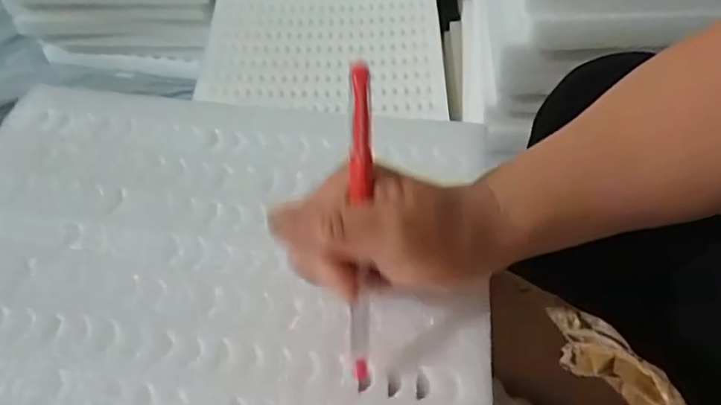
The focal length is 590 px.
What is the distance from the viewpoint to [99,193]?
36.8 cm

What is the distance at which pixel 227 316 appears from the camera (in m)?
0.320

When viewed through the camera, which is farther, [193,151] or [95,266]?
[193,151]

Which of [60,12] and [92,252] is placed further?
[60,12]

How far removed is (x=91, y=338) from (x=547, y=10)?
0.427 metres

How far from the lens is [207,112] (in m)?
0.412

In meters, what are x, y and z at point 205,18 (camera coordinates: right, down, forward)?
(-0.258, -0.306, 0.978)

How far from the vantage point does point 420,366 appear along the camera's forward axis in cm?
31.0

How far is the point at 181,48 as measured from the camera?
3.369 feet

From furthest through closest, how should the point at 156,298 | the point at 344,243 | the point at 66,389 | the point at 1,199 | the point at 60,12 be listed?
the point at 60,12 → the point at 1,199 → the point at 156,298 → the point at 66,389 → the point at 344,243

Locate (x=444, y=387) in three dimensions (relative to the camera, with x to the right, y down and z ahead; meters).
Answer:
(0.044, 0.096, 0.306)

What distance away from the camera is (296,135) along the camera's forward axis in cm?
40.3

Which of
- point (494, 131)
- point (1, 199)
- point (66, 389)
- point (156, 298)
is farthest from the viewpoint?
point (494, 131)

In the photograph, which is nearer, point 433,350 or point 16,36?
point 433,350

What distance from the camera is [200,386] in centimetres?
29.4

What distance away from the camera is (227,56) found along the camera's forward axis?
2.638ft

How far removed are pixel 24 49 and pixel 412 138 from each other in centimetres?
94.0

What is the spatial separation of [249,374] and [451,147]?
196 millimetres

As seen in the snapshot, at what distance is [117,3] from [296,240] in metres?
0.852

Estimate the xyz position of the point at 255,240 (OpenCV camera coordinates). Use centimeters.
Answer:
(-6.2, 2.2, 35.0)

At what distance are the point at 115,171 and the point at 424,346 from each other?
0.736 ft

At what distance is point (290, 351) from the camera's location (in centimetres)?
31.1

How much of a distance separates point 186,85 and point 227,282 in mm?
787
